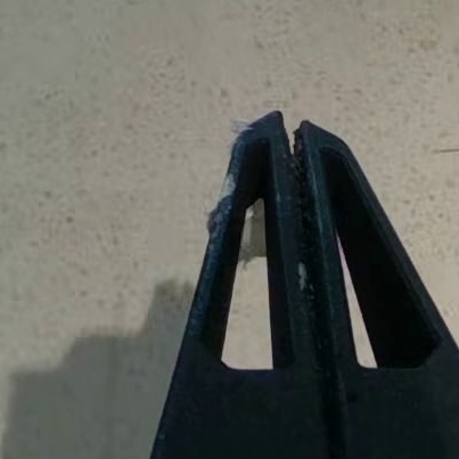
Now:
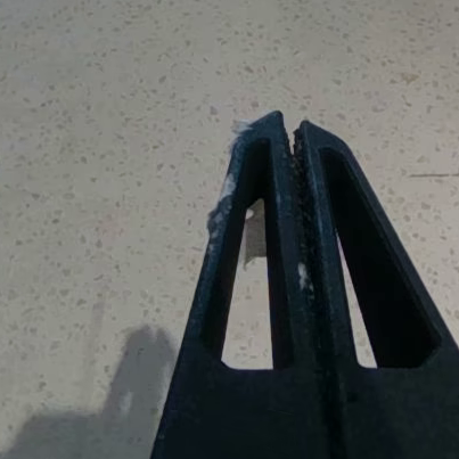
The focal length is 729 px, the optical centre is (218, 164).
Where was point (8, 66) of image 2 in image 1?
[10, 57]
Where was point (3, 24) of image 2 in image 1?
[2, 12]
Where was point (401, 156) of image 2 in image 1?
[423, 131]
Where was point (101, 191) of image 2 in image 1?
[114, 186]
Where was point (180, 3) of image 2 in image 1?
out of view
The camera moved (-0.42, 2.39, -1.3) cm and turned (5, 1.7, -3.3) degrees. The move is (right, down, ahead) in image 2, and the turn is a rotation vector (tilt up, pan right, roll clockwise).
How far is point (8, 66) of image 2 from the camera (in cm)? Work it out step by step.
In image 1: (10, 57)
Lens distortion: small
Corrected for the turn = (10, 57) rotated by (-5, -1.7, 3.3) degrees = (-7, 108)
Parallax in y = 108 - 66 = 42 px
Pixels from centre = 108 - 164 = -56 px
Depth = (focal length * move down - pixels from centre * move ahead) / parallax = (729 * 2.39 - (-56) * (-1.3)) / 42 = (1742.31 - 72.8) / 42 = 1669.51 / 42 = 39.8 cm
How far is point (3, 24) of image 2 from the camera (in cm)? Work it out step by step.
In image 1: (2, 12)
Lens distortion: small
Corrected for the turn = (2, 12) rotated by (-5, -1.7, 3.3) degrees = (-11, 64)
Parallax in y = 64 - 24 = 40 px
Pixels from centre = 64 - 164 = -100 px
Depth = (focal length * move down - pixels from centre * move ahead) / parallax = (729 * 2.39 - (-100) * (-1.3)) / 40 = (1742.31 - 130) / 40 = 1612.31 / 40 = 40.3 cm
